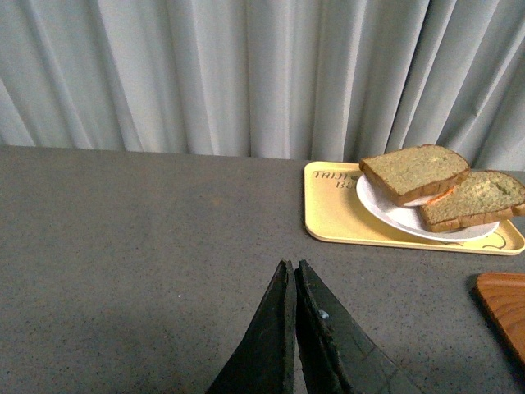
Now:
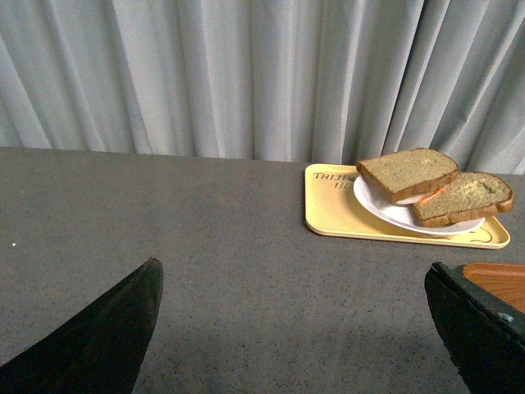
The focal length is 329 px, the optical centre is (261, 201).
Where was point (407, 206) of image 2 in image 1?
[414, 208]
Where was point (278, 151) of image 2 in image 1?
[275, 148]
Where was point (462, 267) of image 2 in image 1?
[475, 276]
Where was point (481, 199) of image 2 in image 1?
[494, 202]
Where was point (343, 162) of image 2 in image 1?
[344, 159]
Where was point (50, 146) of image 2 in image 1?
[33, 144]
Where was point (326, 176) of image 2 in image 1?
[327, 175]
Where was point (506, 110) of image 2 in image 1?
[519, 103]
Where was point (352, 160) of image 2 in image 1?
[354, 157]
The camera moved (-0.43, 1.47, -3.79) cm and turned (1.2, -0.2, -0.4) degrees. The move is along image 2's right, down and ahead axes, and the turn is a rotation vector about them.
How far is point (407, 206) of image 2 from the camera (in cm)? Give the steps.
In image 1: (414, 208)
Lens distortion: small
Corrected for the turn = (414, 208) rotated by (-1.2, 0.2, 0.4) degrees = (415, 216)
Parallax in y = 216 - 206 = 10 px
Pixels from centre = 216 - 201 = 15 px
Depth = (focal length * move down - pixels from centre * move ahead) / parallax = (329 * 1.47 - 15 * (-3.79)) / 10 = (483.63 - (-56.85)) / 10 = 540.48 / 10 = 54.0 cm
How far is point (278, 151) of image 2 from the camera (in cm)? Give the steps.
In image 1: (275, 148)
Lens distortion: small
Corrected for the turn = (275, 148) rotated by (-1.2, 0.2, 0.4) degrees = (276, 155)
Parallax in y = 155 - 151 = 4 px, too small to triangulate
Depth by eye: about 70.7 cm
